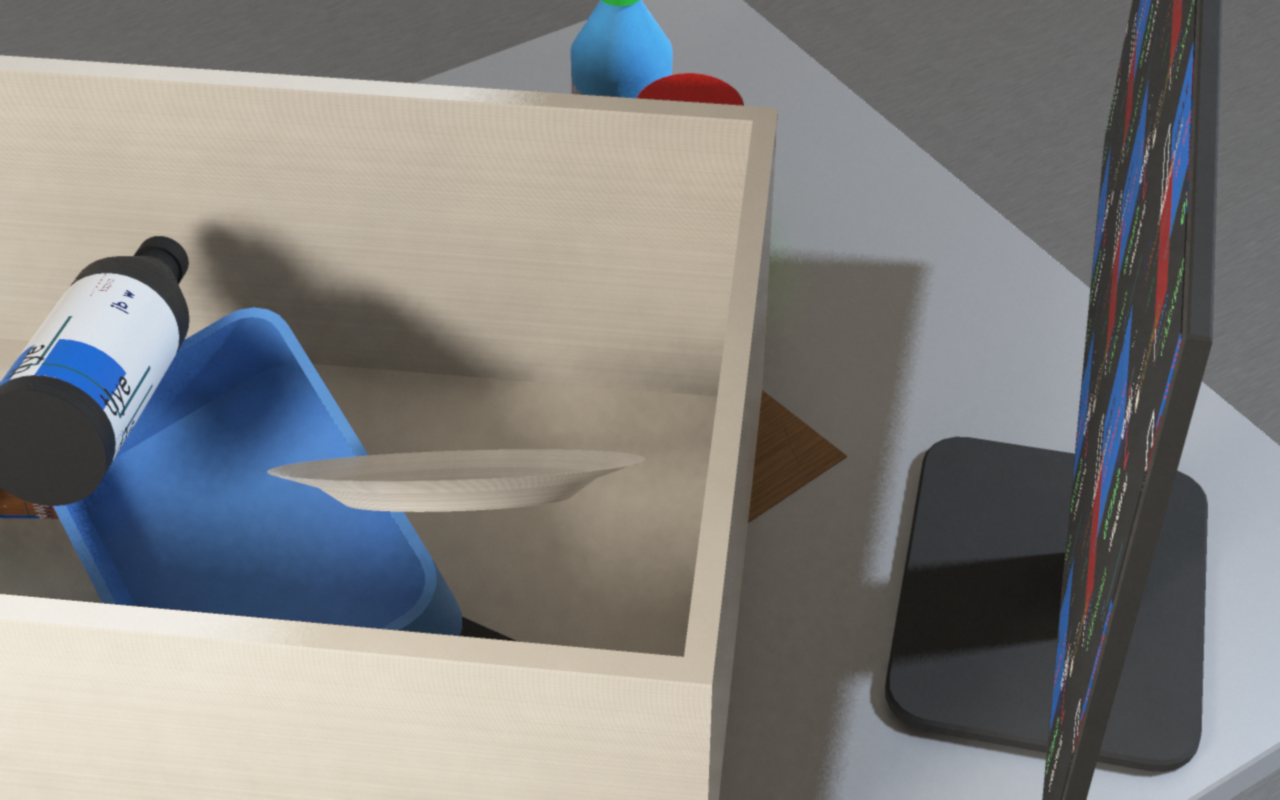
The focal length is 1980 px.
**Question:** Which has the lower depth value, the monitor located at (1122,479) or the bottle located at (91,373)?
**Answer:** monitor

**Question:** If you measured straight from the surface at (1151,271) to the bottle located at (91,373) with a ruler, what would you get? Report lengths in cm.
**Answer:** 52.0

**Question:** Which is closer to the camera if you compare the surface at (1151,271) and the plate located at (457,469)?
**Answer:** surface at (1151,271)

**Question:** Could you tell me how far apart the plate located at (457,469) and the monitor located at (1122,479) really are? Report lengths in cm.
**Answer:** 41.4

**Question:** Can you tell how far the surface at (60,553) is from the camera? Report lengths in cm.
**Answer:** 116.2

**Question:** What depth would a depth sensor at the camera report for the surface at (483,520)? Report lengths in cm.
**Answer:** 117.9

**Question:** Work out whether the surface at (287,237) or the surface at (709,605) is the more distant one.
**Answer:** surface at (287,237)

